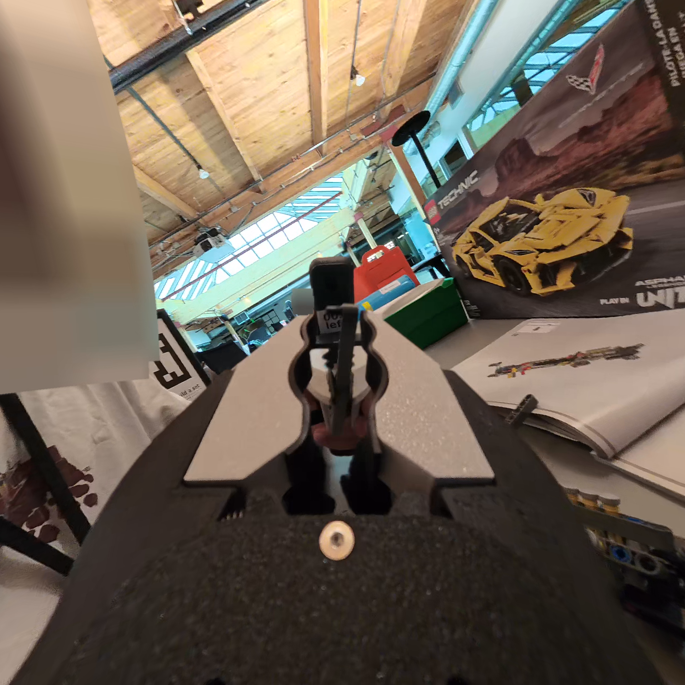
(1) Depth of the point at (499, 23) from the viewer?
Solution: Approx. 143.8 in.
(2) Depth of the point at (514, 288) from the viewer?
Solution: Approx. 18.0 in.
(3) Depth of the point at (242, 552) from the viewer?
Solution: Approx. 1.9 in.
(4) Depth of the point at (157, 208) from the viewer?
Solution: Approx. 168.2 in.
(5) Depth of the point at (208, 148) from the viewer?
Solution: Approx. 149.0 in.
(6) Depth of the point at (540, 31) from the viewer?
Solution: Approx. 136.1 in.
